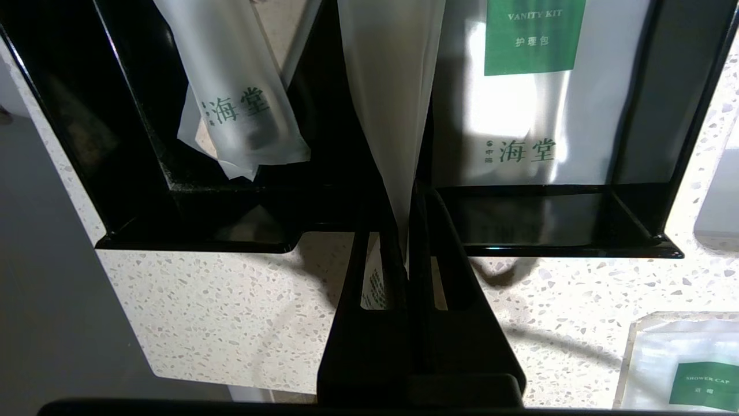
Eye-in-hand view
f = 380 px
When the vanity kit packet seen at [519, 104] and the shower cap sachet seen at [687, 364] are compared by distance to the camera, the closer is the vanity kit packet.
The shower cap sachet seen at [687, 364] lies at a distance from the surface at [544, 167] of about 14.0 cm.
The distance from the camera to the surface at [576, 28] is 11.8 cm.
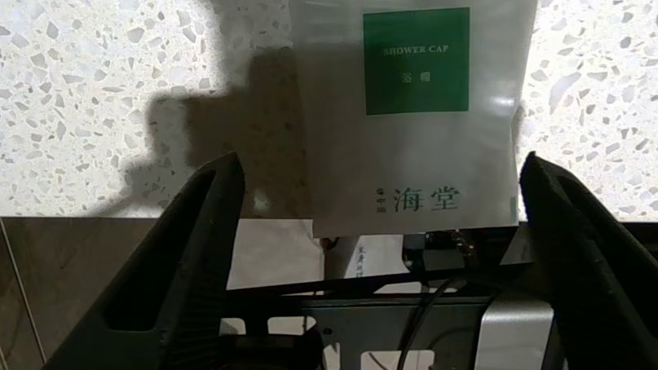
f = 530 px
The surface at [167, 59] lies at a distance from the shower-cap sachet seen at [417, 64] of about 7.3 cm.
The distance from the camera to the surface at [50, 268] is 67.0 cm.
